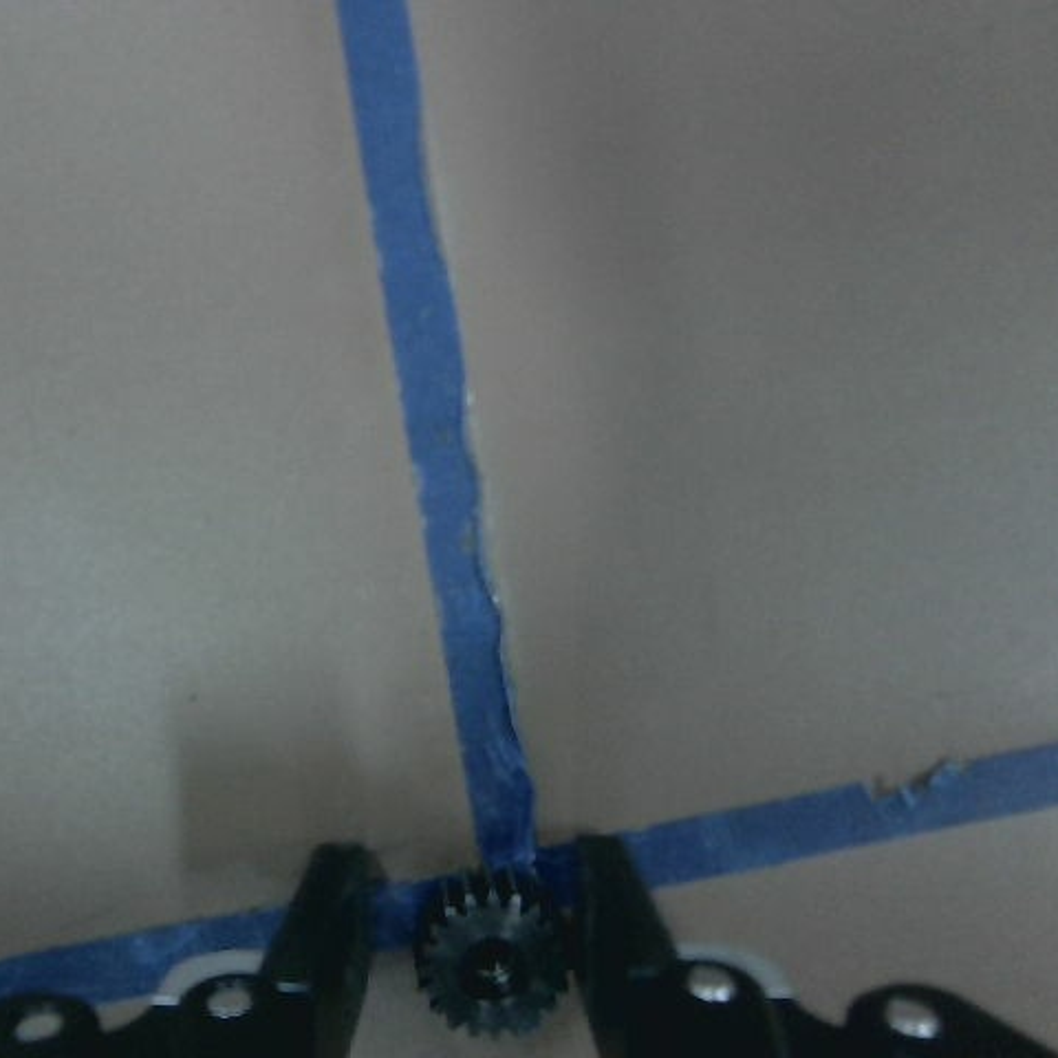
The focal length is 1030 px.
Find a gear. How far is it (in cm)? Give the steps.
Pixel: (492, 968)
Endpoints: (415, 953), (563, 953)
Size in pixels = 563 − 415 = 148 px
Physical size ≈ 2.1 cm
Distance = focal length × physical size ÷ size in pixels = 1030 × 2.1 ÷ 148 = 14.6 cm
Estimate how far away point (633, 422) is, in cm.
14.9
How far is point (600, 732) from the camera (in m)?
0.155
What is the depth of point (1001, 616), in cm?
15.6
